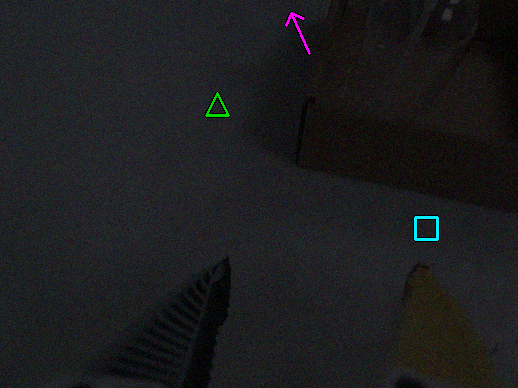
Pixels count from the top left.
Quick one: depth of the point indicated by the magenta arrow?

29.2 centimetres

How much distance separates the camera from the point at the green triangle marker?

24.2 centimetres

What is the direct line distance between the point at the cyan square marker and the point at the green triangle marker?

14.9 centimetres

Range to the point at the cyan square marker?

20.4 centimetres

